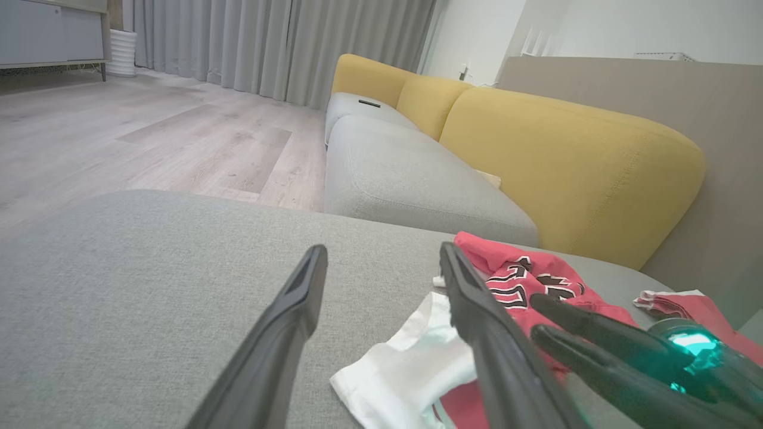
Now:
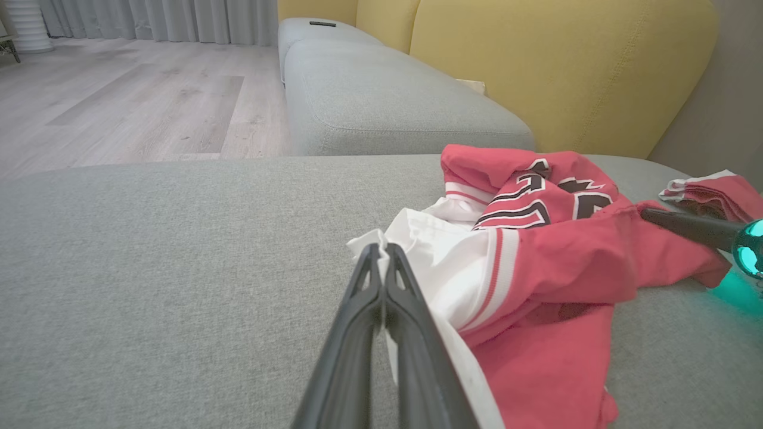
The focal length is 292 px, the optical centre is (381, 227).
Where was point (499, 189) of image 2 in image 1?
[494, 272]
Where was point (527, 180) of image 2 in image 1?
[514, 269]
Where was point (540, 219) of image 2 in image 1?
[519, 298]
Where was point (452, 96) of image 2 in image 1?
[470, 186]
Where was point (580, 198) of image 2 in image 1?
[550, 289]
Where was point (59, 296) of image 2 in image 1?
[174, 286]
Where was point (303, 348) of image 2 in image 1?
[339, 356]
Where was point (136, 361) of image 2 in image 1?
[229, 340]
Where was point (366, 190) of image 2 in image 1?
[393, 254]
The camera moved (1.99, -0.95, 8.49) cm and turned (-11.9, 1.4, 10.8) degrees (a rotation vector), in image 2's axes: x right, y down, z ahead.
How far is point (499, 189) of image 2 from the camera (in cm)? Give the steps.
Same point in image 1: (494, 272)
Lens distortion: small
Corrected for the turn = (494, 272) rotated by (11.9, -1.4, -10.8) degrees = (486, 190)
Disparity in x = 486 - 499 = -13 px
Pixels from centre = 486 - 381 = 105 px
Depth = (focal length × move right - pixels from centre × move ahead) / disparity = (292 × 1.99 - 105 × 8.49) / (-13) = (581.08 - 891.45) / (-13) = -310.37 / (-13) = 23.9 cm
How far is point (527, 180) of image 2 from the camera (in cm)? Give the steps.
Same point in image 1: (514, 269)
Lens distortion: small
Corrected for the turn = (514, 269) rotated by (11.9, -1.4, -10.8) degrees = (505, 184)
Disparity in x = 505 - 527 = -22 px
Pixels from centre = 505 - 381 = 124 px
Depth = (focal length × move right - pixels from centre × move ahead) / disparity = (292 × 1.99 - 124 × 8.49) / (-22) = (581.08 - 1052.76) / (-22) = -471.68 / (-22) = 21.4 cm
